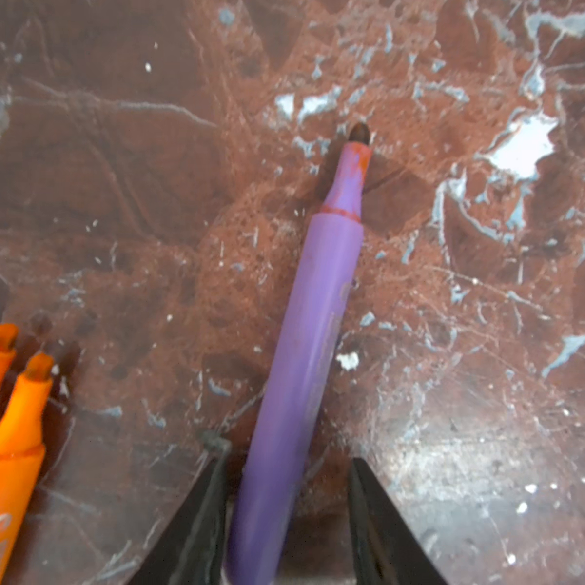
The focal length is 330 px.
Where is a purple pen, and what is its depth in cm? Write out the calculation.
Position in the image: (284, 429)
Edges: (276, 348), (330, 362)
Apparent size = sqrt((330 - 276)^2 + (362 - 348)^2) = 56 px
True size: about 1.5 cm
Depth = focal length * true size / apparent size = 330 * 1.5 / 56 = 8.8 cm
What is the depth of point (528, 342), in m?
0.097
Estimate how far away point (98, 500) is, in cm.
9.9
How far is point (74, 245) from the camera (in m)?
0.099
